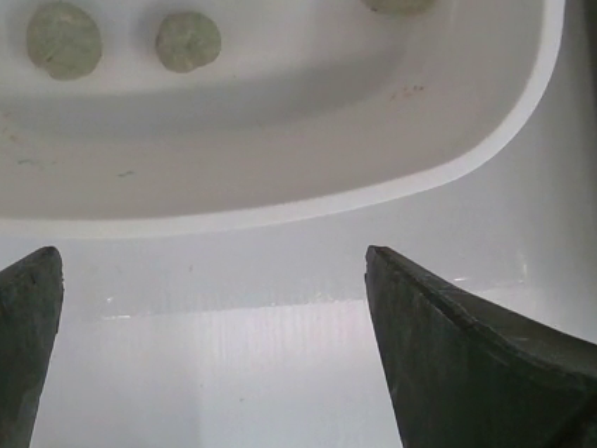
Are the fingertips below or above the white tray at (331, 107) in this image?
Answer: Below.
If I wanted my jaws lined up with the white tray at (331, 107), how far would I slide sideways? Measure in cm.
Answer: Right: 5.9 cm.
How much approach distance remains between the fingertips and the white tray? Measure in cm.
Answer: 13.1 cm.
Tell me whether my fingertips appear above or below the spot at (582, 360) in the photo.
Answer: Above.
